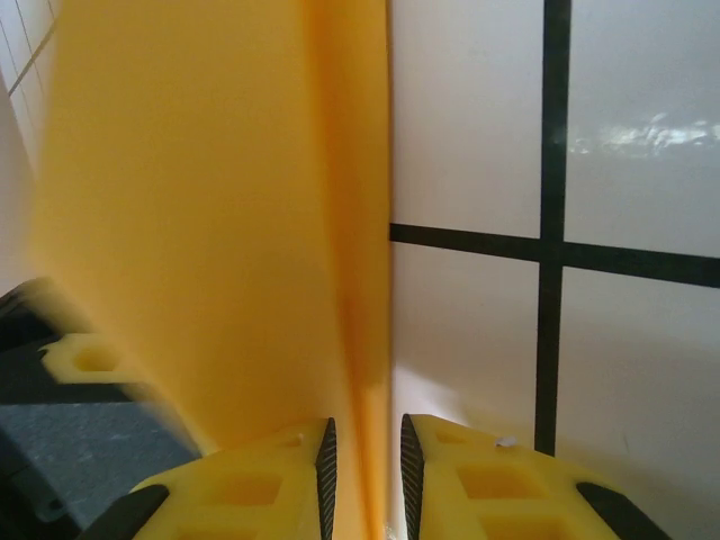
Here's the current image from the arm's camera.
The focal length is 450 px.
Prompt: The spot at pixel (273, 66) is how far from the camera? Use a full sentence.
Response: In camera coordinates, the spot at pixel (273, 66) has a depth of 8.7 cm.

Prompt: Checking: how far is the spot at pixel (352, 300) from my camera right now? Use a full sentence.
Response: The distance between the lens and the spot at pixel (352, 300) is 10.4 cm.

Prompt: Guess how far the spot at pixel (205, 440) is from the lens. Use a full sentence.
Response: The depth of the spot at pixel (205, 440) is 9.4 cm.

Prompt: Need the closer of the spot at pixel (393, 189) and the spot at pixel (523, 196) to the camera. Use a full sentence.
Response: In the comparison between the spot at pixel (393, 189) and the spot at pixel (523, 196), the closer to the camera is the spot at pixel (523, 196).

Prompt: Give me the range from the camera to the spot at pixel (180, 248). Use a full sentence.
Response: The distance between the camera and the spot at pixel (180, 248) comes out to 9.0 cm.

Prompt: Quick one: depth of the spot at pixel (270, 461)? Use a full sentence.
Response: The image puts the spot at pixel (270, 461) at a depth of 7.0 cm.

